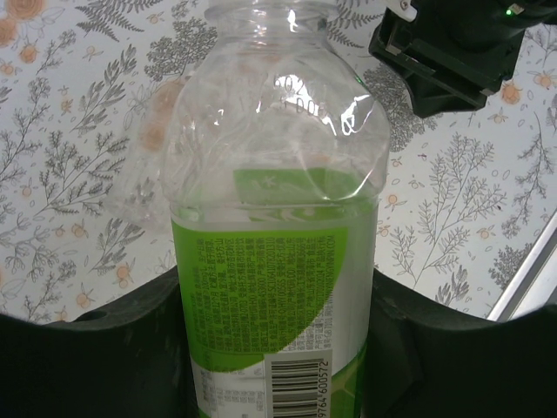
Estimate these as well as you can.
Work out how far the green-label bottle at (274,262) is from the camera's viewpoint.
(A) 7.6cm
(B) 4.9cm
(A) 7.6cm
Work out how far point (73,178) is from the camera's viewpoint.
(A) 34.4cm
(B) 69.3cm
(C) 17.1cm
(A) 34.4cm
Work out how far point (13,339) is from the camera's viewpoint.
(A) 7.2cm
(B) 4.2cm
(B) 4.2cm
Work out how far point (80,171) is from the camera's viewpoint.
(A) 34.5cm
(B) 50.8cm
(A) 34.5cm
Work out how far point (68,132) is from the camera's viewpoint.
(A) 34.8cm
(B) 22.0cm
(A) 34.8cm
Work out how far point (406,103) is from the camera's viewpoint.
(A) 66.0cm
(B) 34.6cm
(B) 34.6cm
